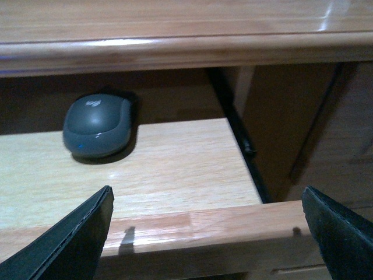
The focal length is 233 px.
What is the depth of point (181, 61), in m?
0.188
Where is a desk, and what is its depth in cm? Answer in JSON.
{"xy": [175, 24], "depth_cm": 20.9}
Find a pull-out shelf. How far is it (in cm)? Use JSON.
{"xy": [175, 164], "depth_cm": 19.0}
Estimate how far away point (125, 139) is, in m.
0.189
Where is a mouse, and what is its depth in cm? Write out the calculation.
Position in the image: (98, 133)
Endpoints: (63, 127), (132, 124)
Span in pixels = sqrt((132 - 63)^2 + (127 - 124)^2) = 69 px
Actual span: about 5.4 cm
Depth = focal length * actual span / span in pixels = 233 * 5.4 / 69 = 18.2 cm
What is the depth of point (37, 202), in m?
0.163
